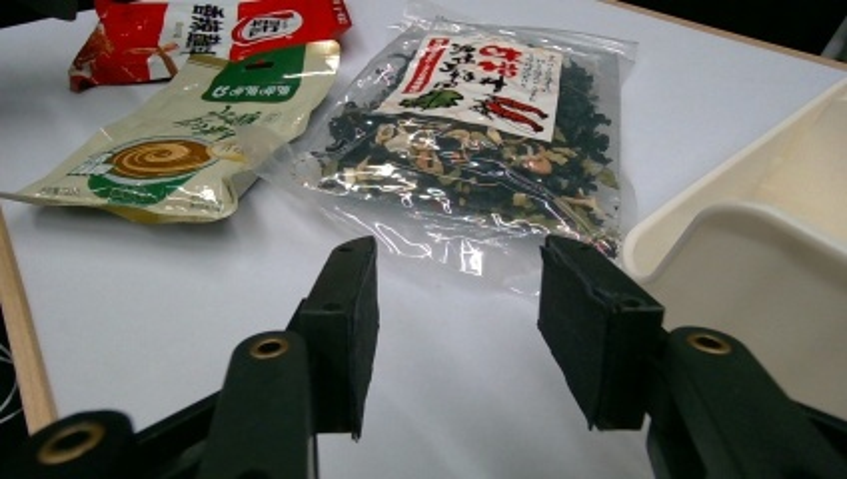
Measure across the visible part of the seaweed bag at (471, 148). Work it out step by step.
Physical size ≈ 17.5 cm
Endpoints: (308, 133), (618, 162)
Size in pixels = √((618 - 308)² + (162 - 133)²) = 311 px
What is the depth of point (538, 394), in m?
0.16
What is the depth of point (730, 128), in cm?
27.4
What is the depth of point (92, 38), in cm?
33.7
